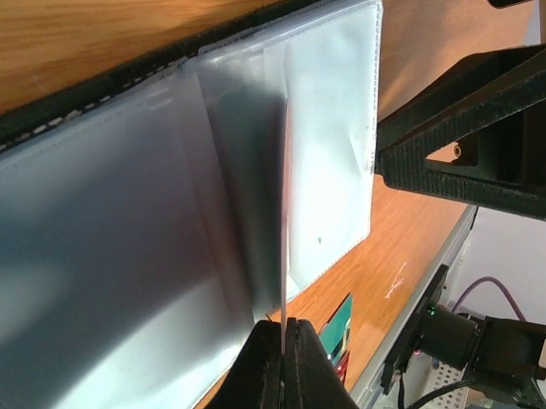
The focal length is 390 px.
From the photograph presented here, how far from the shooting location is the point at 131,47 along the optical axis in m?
0.075

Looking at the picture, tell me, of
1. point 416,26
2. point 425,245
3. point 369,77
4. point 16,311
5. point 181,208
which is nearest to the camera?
point 16,311

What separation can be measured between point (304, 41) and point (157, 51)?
0.129ft

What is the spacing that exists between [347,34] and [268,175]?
4.6 cm

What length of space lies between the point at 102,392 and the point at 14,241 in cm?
4.5

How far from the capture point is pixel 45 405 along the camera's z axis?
7.9 centimetres

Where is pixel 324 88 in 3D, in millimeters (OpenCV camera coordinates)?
(15, -33, 110)

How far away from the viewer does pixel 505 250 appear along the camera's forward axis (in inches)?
27.86

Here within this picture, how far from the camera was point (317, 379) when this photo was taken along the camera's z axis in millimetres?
64

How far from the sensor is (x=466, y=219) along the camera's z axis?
23.97 inches

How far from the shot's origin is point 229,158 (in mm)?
100

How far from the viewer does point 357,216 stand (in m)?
0.149

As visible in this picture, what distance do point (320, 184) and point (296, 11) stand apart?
0.051 metres

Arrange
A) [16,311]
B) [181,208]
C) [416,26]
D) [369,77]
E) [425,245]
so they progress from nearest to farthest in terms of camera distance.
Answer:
[16,311]
[181,208]
[369,77]
[416,26]
[425,245]

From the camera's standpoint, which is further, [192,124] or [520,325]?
[520,325]

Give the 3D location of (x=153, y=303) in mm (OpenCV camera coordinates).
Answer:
(-29, 24, 95)

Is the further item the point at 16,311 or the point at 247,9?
the point at 247,9

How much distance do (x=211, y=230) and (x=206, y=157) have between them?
0.021 m

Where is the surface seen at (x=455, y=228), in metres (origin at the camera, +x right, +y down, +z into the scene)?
(0.263, 0.035, 0.550)

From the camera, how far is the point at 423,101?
0.169m

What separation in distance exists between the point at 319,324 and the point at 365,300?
2.89 inches

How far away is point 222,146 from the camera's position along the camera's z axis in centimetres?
9.7

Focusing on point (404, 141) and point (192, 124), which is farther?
point (404, 141)
